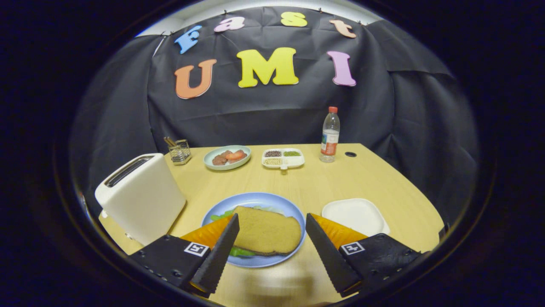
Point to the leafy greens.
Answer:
(220, 215)

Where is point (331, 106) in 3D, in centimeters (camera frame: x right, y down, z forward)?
(35.3, -36.4, 77.0)

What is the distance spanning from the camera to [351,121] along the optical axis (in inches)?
31.88

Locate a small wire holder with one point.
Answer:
[180, 151]

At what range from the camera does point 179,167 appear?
0.511m

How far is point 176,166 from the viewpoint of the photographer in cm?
51.1

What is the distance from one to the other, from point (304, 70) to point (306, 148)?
553 mm

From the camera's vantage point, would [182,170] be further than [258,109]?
No

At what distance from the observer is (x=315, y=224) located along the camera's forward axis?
11.0 cm

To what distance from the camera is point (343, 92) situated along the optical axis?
722mm

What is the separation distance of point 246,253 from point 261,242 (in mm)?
39

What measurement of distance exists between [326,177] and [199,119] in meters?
0.819

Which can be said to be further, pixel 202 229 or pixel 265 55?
pixel 265 55

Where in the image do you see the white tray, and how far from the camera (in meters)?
(353, 214), 0.258 meters

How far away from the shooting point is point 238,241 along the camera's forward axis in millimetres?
166

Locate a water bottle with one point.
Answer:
(329, 135)

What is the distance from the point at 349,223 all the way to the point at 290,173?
0.278m

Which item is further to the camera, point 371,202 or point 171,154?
point 171,154

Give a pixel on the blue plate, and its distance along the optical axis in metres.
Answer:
(255, 201), 0.319 metres

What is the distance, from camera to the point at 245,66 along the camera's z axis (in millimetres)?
647

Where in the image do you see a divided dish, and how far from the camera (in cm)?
[282, 158], 54.5 cm

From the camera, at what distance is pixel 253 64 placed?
645mm

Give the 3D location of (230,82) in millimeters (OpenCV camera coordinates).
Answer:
(-283, -516, 688)
